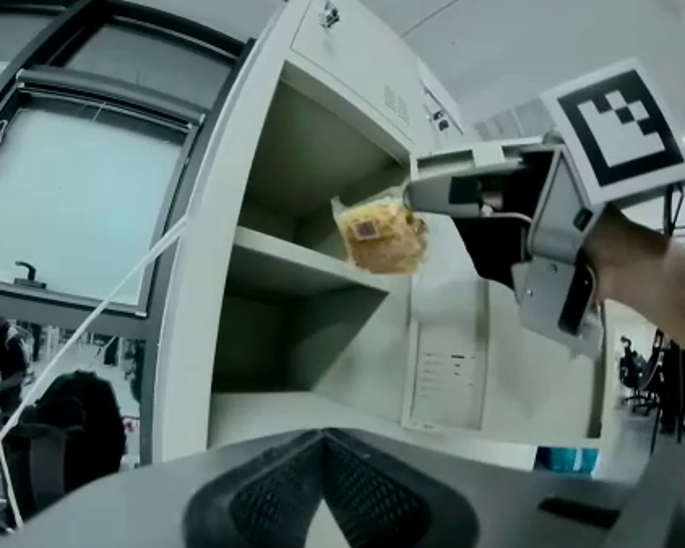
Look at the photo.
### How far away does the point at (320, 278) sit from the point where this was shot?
0.348 m

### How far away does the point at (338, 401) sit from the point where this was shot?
0.404 m

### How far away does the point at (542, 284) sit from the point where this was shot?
0.132 m

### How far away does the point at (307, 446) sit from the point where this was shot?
0.083 m

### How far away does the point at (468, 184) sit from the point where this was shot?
0.152 m

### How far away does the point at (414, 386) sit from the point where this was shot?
0.296 m

